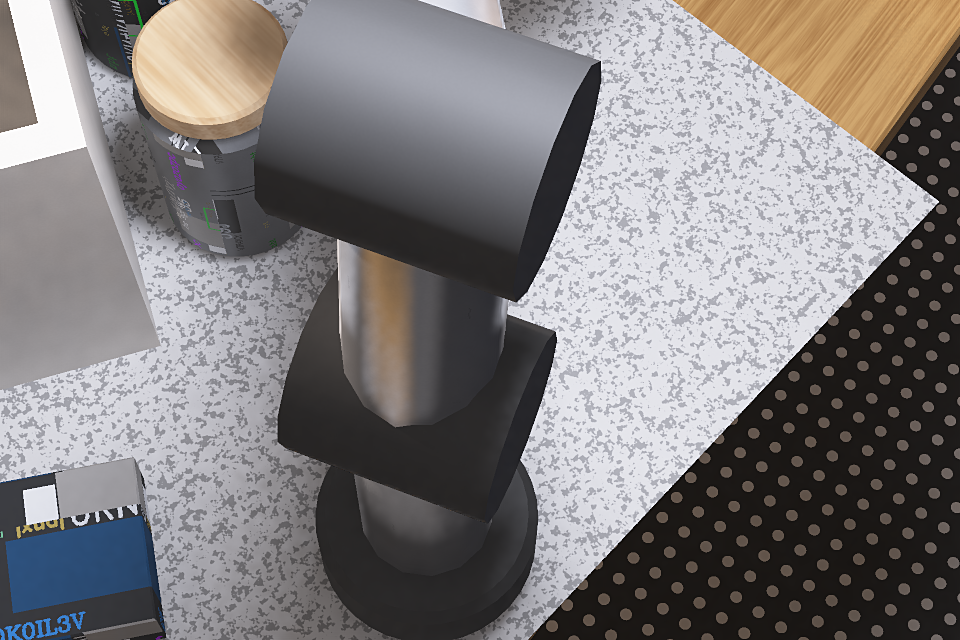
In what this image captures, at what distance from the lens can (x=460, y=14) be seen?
49.0cm

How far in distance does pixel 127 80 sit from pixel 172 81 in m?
0.142

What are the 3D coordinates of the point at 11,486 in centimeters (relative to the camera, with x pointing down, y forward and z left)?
(6.6, 73.6, 18.6)

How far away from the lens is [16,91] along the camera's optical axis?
0.840 meters

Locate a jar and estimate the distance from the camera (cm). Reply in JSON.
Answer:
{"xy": [210, 117], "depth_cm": 70.6}

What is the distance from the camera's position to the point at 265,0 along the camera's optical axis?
865mm

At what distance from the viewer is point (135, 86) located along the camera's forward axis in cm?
73.3

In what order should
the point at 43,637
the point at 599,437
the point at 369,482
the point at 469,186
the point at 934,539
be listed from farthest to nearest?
the point at 934,539
the point at 599,437
the point at 43,637
the point at 369,482
the point at 469,186

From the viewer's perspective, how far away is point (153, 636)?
73.3 centimetres

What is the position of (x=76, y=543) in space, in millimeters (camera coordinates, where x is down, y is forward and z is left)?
(87, 727, 158)

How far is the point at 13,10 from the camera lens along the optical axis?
25.98 inches

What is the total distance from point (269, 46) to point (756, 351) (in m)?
0.244

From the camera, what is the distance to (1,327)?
0.734m

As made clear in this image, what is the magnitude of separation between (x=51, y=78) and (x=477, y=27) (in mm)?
228

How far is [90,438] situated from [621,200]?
0.826 ft

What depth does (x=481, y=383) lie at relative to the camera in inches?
22.53

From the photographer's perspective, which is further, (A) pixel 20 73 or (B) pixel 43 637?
(A) pixel 20 73

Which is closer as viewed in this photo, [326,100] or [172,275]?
[326,100]
